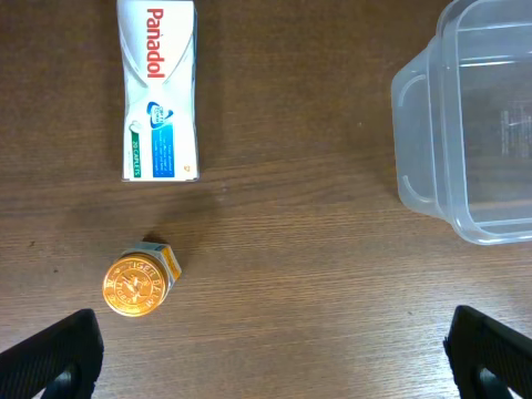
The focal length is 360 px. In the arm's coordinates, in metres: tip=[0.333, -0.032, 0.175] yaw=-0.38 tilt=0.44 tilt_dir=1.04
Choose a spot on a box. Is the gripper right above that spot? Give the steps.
Box: at (157, 22)
Going straight down, the gripper lands at: (260, 238)
Offset right in the picture ~ -0.069 m
Offset up in the picture ~ 0.147 m
Picture right, in the arm's axes = (cos(yaw), sin(yaw)) = (cos(-0.38), sin(-0.38)) = (0.929, -0.371)
Picture up, in the arm's axes = (-sin(yaw), cos(yaw)) = (0.371, 0.929)
Move = offset right * picture right + offset up * picture up = -0.069 * (0.929, -0.371) + 0.147 * (0.371, 0.929) = (-0.010, 0.162) m
New position = tip + move = (0.333, -0.032) + (-0.010, 0.162) = (0.323, 0.130) m
Length of the move = sqrt((-0.010)**2 + 0.162**2) = 0.162 m
Lined up (within 0.02 m)? 0.162 >= 0.02, so no
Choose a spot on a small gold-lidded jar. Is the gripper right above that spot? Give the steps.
Small gold-lidded jar: at (142, 275)
Going straight down, the gripper lands at: (260, 238)
Offset right in the picture ~ -0.074 m
Offset up in the picture ~ -0.017 m
Picture right, in the arm's axes = (cos(yaw), sin(yaw)) = (cos(-0.38), sin(-0.38)) = (0.929, -0.371)
Picture up, in the arm's axes = (-sin(yaw), cos(yaw)) = (0.371, 0.929)
Move = offset right * picture right + offset up * picture up = -0.074 * (0.929, -0.371) + (-0.017) * (0.371, 0.929) = (-0.075, 0.012) m
New position = tip + move = (0.333, -0.032) + (-0.075, 0.012) = (0.258, -0.020) m
Length of the move = sqrt((-0.075)**2 + 0.012**2) = 0.076 m
Lined up (within 0.02 m)? 0.076 >= 0.02, so no
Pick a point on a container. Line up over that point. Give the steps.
Container: at (512, 93)
Going straight down, the gripper lands at: (260, 238)
Offset right in the picture ~ 0.205 m
Offset up in the picture ~ 0.117 m
Picture right, in the arm's axes = (cos(yaw), sin(yaw)) = (cos(-0.38), sin(-0.38)) = (0.929, -0.371)
Picture up, in the arm's axes = (-sin(yaw), cos(yaw)) = (0.371, 0.929)
Move = offset right * picture right + offset up * picture up = 0.205 * (0.929, -0.371) + 0.117 * (0.371, 0.929) = (0.234, 0.033) m
New position = tip + move = (0.333, -0.032) + (0.234, 0.033) = (0.567, 0.001) m
Length of the move = sqrt(0.234**2 + 0.033**2) = 0.236 m
Already lined up (within 0.02 m)? 0.236 >= 0.02, so no
